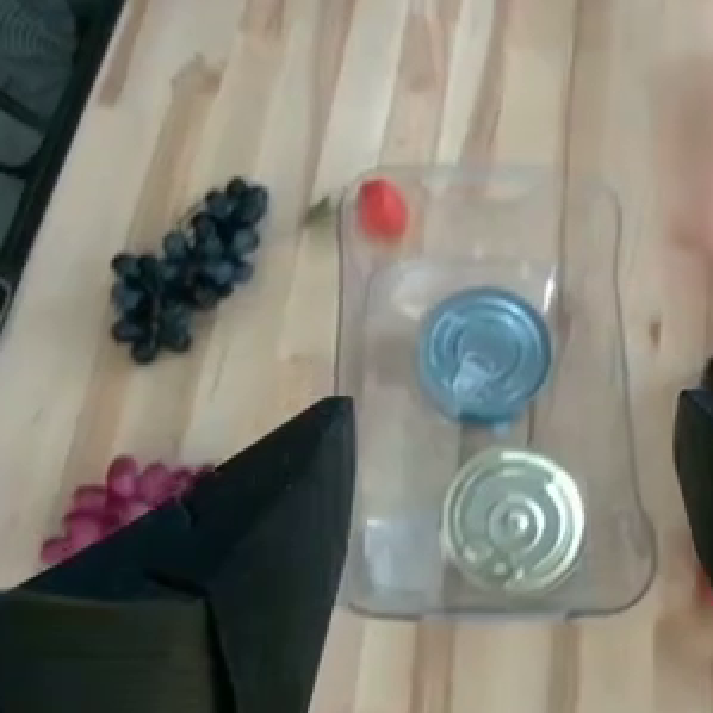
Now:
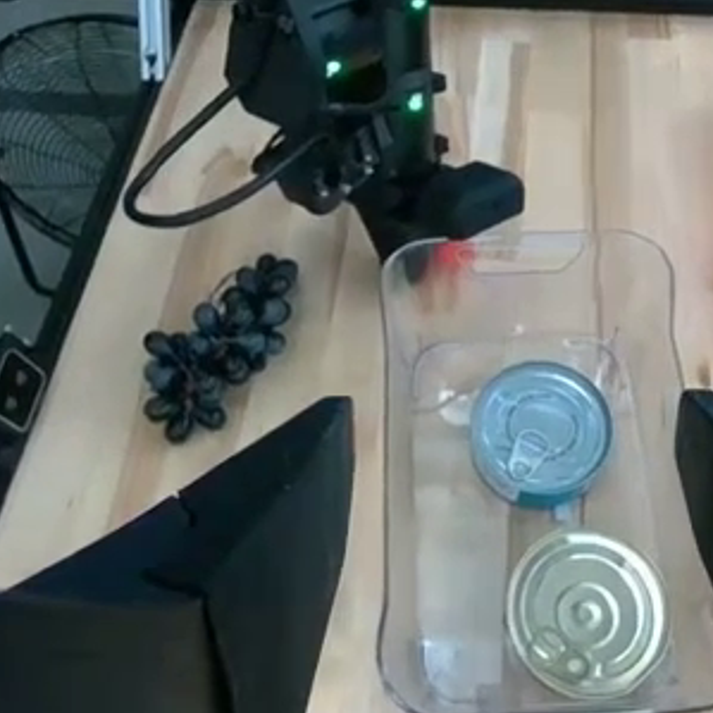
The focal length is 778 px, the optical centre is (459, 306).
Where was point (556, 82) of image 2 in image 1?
[540, 15]
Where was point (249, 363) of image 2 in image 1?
[216, 291]
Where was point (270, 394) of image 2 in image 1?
[236, 318]
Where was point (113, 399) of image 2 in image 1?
[79, 319]
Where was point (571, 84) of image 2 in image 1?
[555, 19]
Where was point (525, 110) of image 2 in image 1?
[507, 45]
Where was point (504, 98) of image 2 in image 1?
[486, 29]
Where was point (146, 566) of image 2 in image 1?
on the gripper
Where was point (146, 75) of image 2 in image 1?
out of view
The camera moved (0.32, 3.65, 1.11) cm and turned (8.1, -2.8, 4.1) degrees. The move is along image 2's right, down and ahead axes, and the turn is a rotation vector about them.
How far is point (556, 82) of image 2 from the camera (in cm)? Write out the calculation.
Same point in image 1: (540, 15)
Lens distortion: small
Without the rotation = (540, 15) rotated by (-8.1, 2.8, -4.1) degrees = (558, 127)
Parallax in y = 127 - 82 = 45 px
Pixels from centre = 127 - 306 = -179 px
Depth = (focal length × move down - pixels from centre × move ahead) / parallax = (778 × 3.65 - (-179) × 1.11) / 45 = (2839.7 - (-198.69)) / 45 = 3038.39 / 45 = 67.5 cm
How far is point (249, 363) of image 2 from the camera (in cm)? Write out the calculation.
Same point in image 1: (216, 291)
Lens distortion: small
Without the rotation = (216, 291) rotated by (-8.1, 2.8, -4.1) degrees = (259, 417)
Parallax in y = 417 - 363 = 54 px
Pixels from centre = 417 - 306 = 111 px
Depth = (focal length × move down - pixels from centre × move ahead) / parallax = (778 × 3.65 - 111 × 1.11) / 54 = (2839.7 - 123.21) / 54 = 2716.49 / 54 = 50.3 cm
